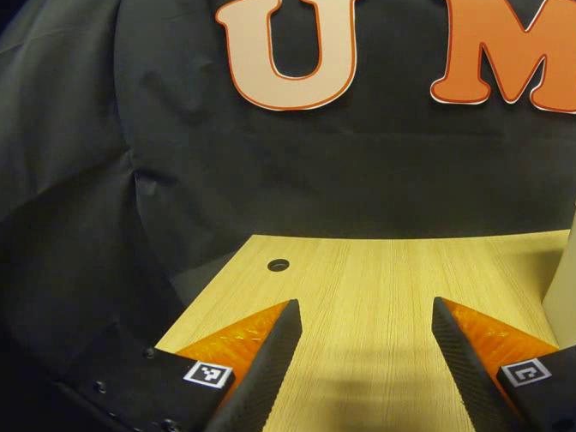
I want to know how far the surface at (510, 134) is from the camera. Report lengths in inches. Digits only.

15.1

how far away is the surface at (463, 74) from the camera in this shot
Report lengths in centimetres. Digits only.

35.4

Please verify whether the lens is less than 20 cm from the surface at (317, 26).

no

